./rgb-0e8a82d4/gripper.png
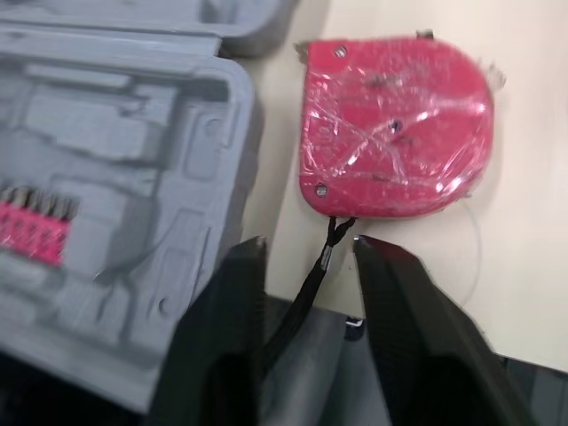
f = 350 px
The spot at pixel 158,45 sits 5.1 inches from the camera.
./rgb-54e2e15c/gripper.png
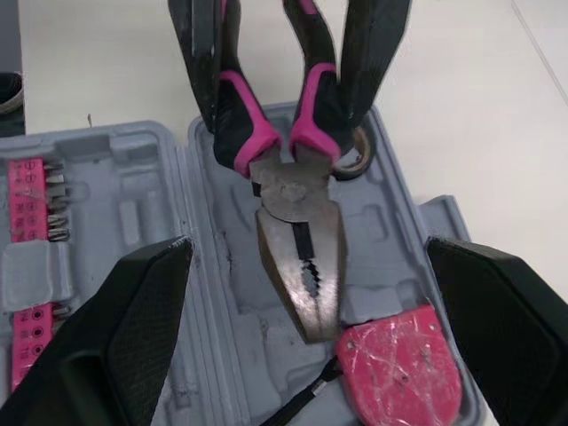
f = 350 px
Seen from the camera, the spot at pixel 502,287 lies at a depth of 2.7 inches.
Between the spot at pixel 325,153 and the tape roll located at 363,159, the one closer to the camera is the spot at pixel 325,153.
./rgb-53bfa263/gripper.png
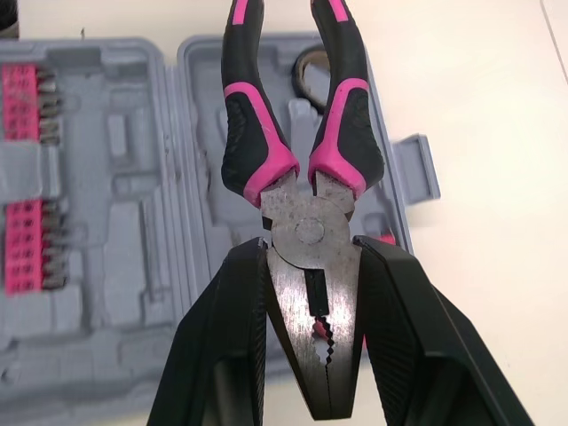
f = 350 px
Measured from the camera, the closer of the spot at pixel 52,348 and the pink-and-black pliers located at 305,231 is the pink-and-black pliers located at 305,231.
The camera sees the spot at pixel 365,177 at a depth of 3.8 inches.
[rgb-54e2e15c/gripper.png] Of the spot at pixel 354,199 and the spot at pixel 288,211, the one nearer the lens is the spot at pixel 288,211.
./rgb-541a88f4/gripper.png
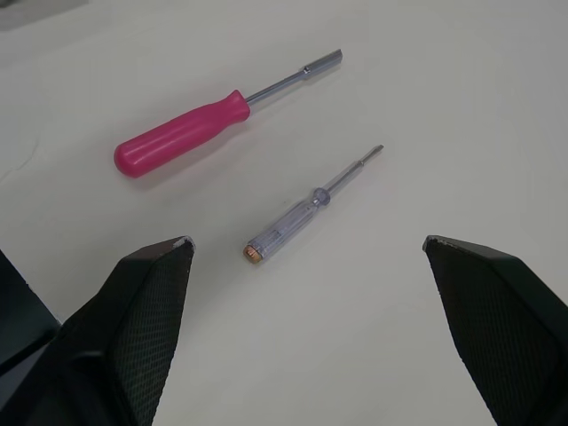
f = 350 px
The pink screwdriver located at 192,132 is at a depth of 8.4 inches.
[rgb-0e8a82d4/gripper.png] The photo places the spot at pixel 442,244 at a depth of 4.8 inches.
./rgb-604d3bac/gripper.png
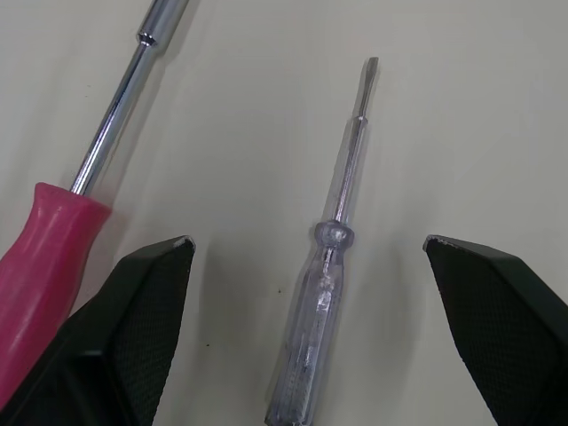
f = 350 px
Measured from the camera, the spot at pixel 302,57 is 5.3 inches away.
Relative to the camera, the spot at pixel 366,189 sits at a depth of 4.9 inches.
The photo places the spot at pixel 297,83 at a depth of 5.2 inches.
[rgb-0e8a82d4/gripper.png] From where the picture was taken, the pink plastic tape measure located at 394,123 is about 4.4 inches away.
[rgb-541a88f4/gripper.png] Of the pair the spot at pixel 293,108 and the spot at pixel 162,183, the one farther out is the spot at pixel 293,108.
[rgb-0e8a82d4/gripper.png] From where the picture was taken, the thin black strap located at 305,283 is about 4.9 inches away.
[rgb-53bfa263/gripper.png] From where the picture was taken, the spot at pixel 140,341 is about 7.0 inches away.
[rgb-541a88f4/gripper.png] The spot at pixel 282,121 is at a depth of 10.1 inches.
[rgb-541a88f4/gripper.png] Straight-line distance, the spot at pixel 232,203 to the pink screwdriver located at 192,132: 2.0 inches.
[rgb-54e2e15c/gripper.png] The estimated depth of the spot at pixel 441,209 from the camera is 7.6 inches.
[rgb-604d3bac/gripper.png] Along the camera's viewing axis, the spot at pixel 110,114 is 4.4 inches out.
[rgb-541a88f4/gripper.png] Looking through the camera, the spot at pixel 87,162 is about 8.2 inches away.
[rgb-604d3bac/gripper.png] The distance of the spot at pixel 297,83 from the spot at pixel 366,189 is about 1.9 inches.
